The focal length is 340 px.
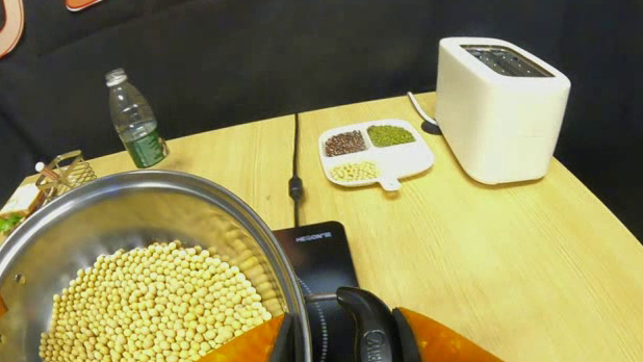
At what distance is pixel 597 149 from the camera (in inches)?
25.14

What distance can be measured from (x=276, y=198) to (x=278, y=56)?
0.38 metres

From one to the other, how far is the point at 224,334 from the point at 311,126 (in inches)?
18.77

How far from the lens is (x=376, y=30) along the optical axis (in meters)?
0.63

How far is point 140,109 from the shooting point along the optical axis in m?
0.43

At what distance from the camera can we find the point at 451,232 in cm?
35.2

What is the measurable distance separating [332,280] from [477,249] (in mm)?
168

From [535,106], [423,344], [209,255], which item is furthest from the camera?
[535,106]

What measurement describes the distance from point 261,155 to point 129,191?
1.071 ft

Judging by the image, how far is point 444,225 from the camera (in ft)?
1.19

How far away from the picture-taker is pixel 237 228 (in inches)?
7.82

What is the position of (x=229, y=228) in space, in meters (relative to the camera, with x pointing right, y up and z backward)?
(-0.059, -0.035, -0.207)

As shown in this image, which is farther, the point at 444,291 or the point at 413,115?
the point at 413,115

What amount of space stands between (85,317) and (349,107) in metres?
0.59

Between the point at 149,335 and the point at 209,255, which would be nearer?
the point at 149,335

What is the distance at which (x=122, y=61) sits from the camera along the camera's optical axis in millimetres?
592

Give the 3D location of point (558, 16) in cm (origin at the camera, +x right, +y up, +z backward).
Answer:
(60.2, 47.5, -58.6)

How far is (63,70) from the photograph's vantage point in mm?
567

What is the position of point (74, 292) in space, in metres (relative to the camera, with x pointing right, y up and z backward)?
(-0.210, -0.109, -0.208)

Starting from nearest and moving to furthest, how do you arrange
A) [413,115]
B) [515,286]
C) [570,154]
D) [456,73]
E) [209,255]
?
[209,255]
[515,286]
[456,73]
[413,115]
[570,154]

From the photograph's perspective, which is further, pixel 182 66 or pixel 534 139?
pixel 182 66

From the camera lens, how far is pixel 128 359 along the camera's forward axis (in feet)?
0.54

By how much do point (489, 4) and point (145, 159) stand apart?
791 mm
